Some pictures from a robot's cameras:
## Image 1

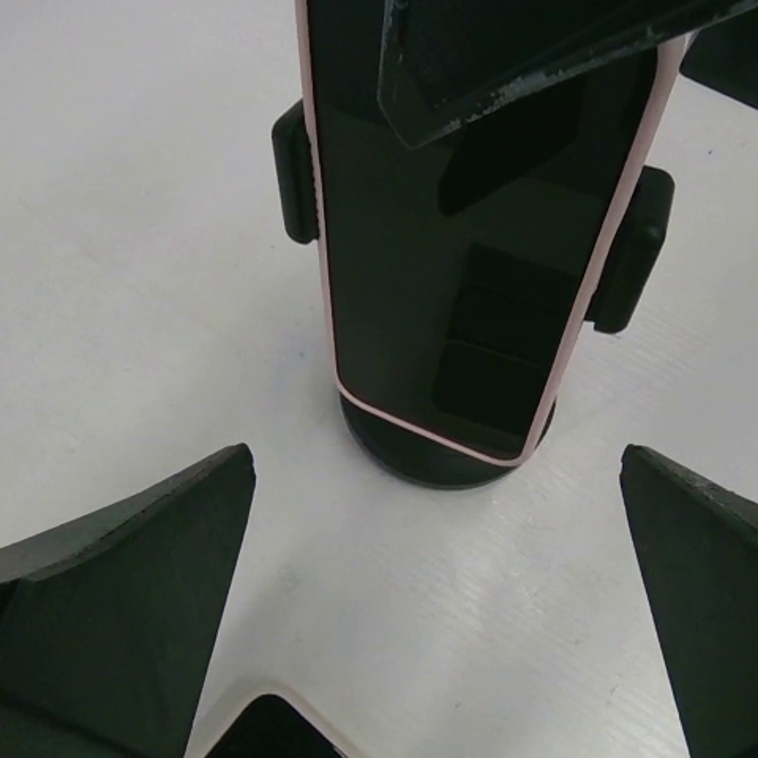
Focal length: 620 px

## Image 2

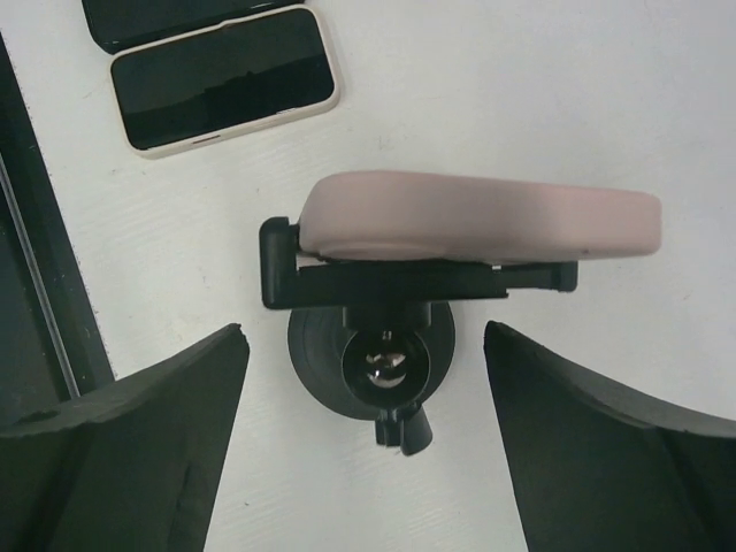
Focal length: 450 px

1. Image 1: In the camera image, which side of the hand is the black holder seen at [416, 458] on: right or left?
left
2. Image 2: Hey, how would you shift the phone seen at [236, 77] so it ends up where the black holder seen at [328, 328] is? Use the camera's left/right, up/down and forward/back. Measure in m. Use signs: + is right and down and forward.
(0.064, 0.170, -0.010)
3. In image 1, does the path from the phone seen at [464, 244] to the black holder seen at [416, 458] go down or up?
down
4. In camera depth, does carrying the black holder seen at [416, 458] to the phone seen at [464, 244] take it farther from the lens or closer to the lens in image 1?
closer
